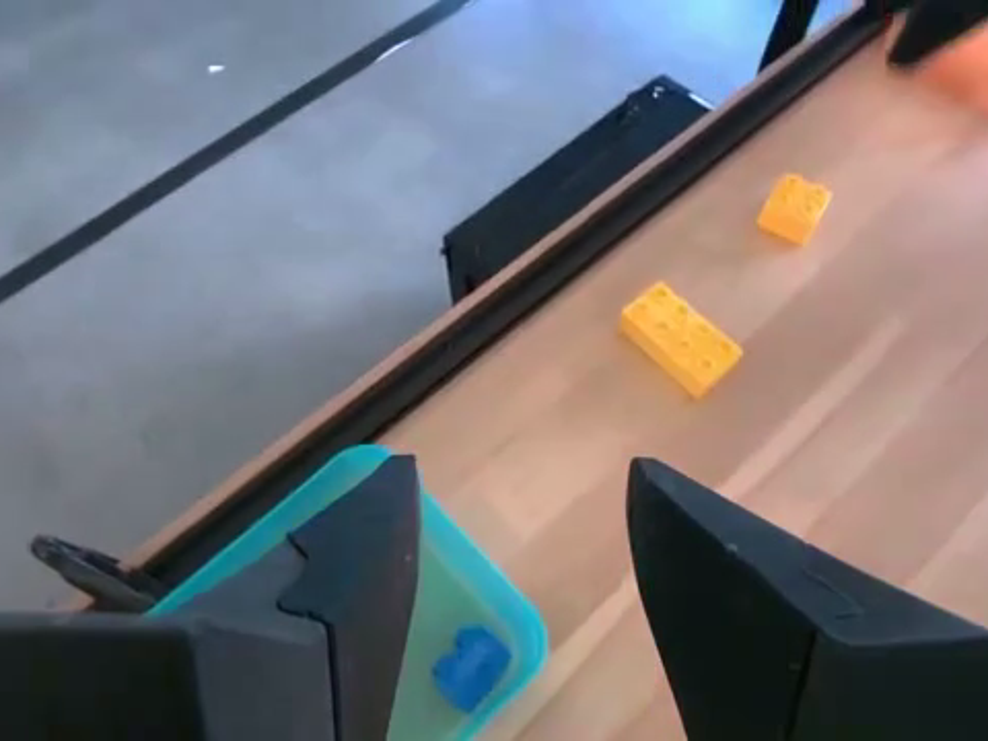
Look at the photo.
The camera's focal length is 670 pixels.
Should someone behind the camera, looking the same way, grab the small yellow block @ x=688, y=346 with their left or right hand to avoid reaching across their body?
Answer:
Right.
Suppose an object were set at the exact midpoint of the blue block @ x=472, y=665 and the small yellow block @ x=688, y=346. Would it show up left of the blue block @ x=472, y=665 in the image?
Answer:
No.
